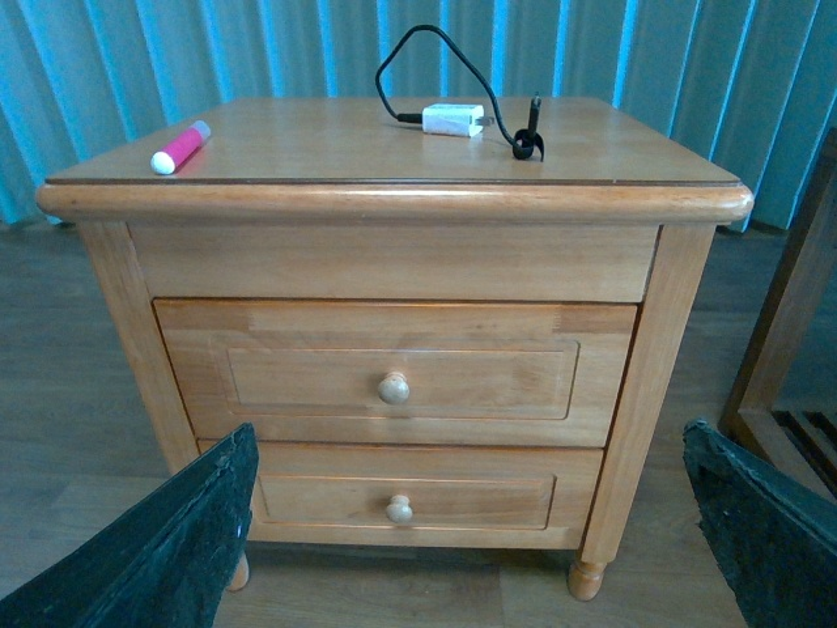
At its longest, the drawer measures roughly 14.4in.
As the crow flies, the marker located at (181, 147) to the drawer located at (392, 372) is 9.2in.
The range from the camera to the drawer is 16.6in.
